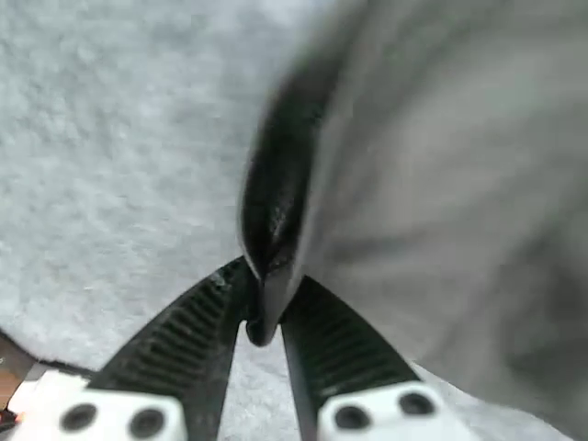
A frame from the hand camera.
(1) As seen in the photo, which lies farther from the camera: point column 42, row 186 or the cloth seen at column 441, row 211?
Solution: point column 42, row 186
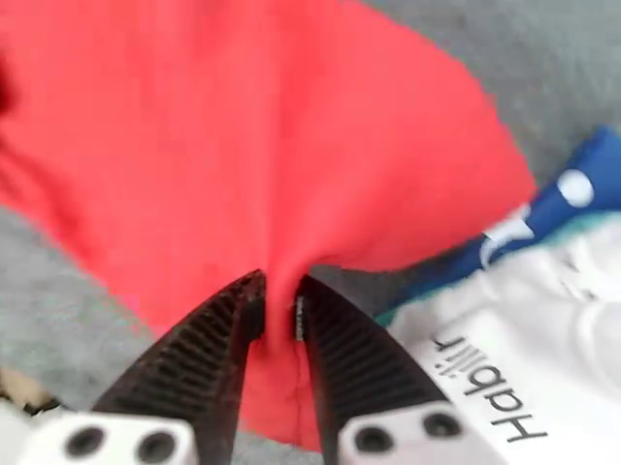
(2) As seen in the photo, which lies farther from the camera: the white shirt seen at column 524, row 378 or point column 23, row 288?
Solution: point column 23, row 288
